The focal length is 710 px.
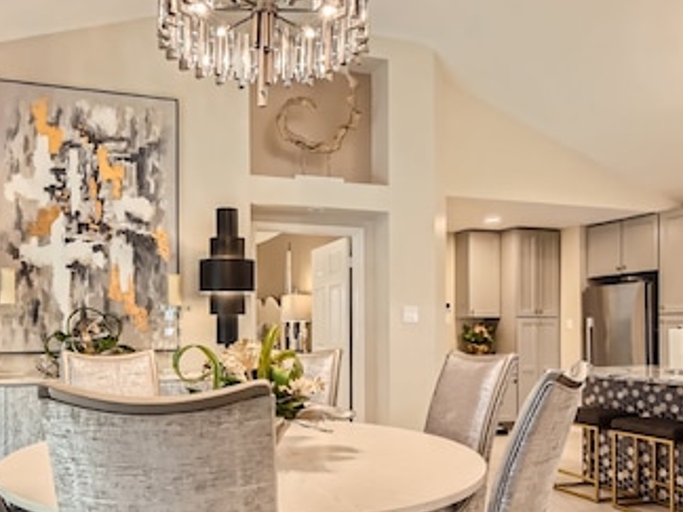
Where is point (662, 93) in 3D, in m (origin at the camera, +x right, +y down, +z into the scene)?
(2.29, -1.15, 5.40)

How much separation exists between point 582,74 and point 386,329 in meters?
2.35

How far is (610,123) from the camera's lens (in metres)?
5.92

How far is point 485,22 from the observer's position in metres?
5.07

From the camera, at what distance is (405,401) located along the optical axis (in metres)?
5.23

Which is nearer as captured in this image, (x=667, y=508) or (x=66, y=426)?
(x=66, y=426)

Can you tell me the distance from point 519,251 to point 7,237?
511 centimetres

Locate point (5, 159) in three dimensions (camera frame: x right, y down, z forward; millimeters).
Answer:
(-2065, -590, 4277)

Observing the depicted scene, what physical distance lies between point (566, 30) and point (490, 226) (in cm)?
282

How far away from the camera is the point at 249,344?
88.6 inches

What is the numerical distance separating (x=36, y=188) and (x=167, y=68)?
3.91 ft

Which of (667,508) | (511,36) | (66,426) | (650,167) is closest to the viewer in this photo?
(66,426)

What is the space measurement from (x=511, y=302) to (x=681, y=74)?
3003 mm

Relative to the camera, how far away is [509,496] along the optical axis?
164 centimetres

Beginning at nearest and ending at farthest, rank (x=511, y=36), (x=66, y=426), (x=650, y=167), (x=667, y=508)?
1. (x=66, y=426)
2. (x=667, y=508)
3. (x=511, y=36)
4. (x=650, y=167)

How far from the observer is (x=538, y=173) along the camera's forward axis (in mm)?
6344

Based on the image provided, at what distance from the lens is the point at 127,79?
4.67 m

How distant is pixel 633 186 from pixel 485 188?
5.14 feet

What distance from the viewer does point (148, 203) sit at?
460cm

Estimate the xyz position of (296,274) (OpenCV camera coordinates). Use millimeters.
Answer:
(-409, 177, 6235)

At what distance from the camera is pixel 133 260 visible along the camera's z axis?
4520mm

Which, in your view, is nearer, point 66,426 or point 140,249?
point 66,426

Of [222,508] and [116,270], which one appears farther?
[116,270]
